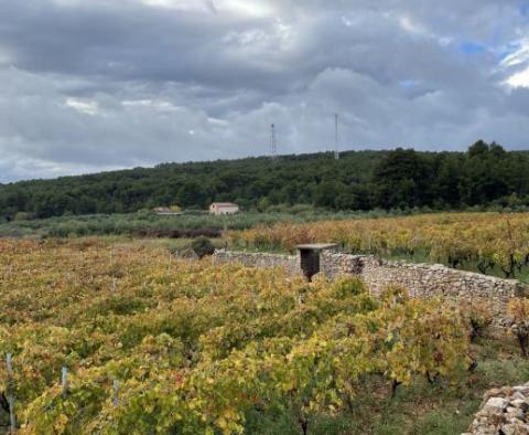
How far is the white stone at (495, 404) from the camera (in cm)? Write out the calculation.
Edge pixels: (485, 402), (507, 404)
Actual size ≈ 26.8 cm
Size in pixels = √((507 - 485)² + (404 - 402)²) = 22 px
Focal length ≈ 510 px
Distance from the camera = focal length · actual size / size in pixels = 510 · 26.8 / 22 = 621.3 cm
